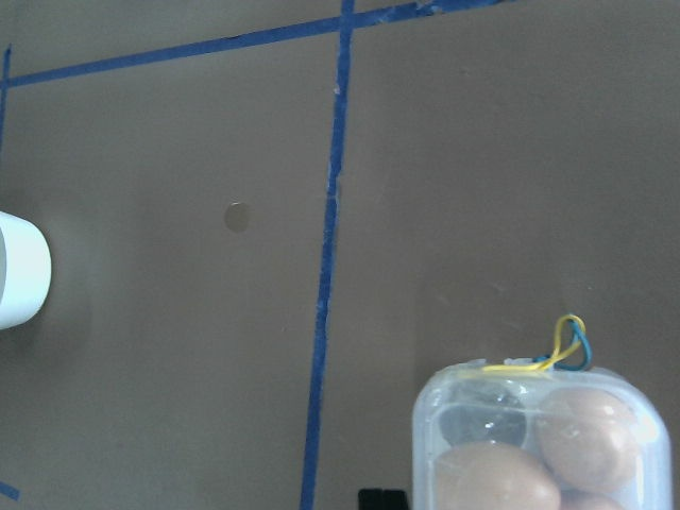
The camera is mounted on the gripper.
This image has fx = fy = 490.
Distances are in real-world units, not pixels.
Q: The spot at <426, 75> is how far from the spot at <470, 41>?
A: About 3.1 cm, straight-line.
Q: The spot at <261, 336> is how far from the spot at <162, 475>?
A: About 14.5 cm, straight-line.
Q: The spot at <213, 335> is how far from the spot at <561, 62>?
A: About 28.7 cm, straight-line.
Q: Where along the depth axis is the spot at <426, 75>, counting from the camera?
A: Roughly 29.9 cm.
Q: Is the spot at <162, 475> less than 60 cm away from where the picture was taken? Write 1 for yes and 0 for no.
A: 1
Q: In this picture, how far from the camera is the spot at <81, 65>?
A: It's 45.4 cm away.
